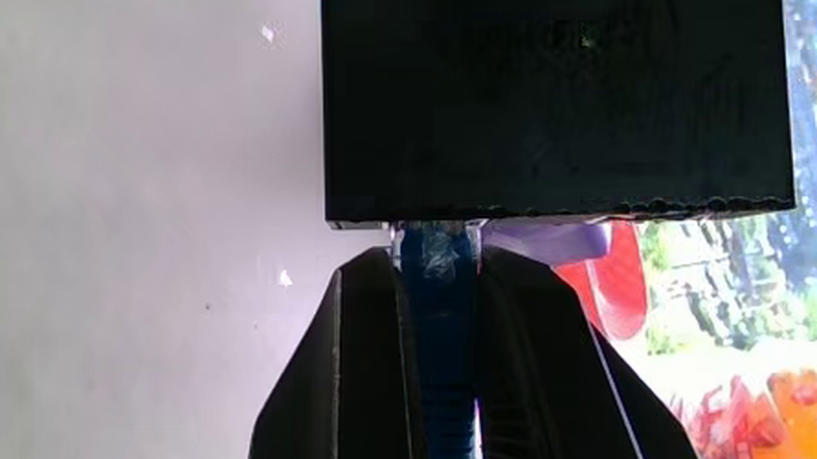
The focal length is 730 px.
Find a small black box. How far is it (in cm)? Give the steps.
Position in the image: (542, 52)
Edges: (323, 52), (783, 29)
Span in the image = √((783 − 323)² + (52 − 29)²) = 461 px
Physical span ≈ 5.6 cm
Depth = focal length × physical span ÷ span in the image = 730 × 5.6 ÷ 461 = 8.9 cm
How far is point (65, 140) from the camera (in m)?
0.204
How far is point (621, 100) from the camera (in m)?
0.086
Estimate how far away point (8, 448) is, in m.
0.172
